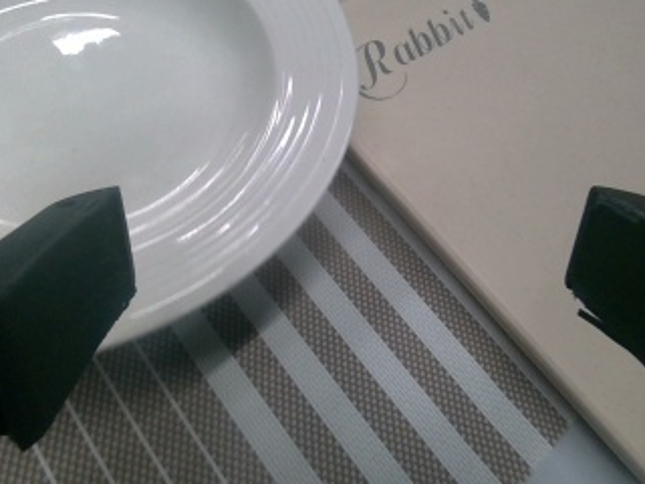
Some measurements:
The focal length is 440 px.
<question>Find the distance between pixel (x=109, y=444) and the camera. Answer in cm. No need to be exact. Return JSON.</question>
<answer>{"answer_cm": 13}</answer>
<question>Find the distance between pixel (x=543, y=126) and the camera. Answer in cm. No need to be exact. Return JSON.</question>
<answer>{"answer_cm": 21}</answer>
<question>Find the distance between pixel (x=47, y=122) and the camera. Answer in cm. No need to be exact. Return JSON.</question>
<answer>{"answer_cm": 17}</answer>
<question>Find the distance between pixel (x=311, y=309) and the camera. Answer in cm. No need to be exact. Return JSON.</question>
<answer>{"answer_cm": 16}</answer>
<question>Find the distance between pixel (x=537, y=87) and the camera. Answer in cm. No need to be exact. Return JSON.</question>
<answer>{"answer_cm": 22}</answer>
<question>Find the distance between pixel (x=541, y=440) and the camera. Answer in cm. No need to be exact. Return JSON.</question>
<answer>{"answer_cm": 15}</answer>
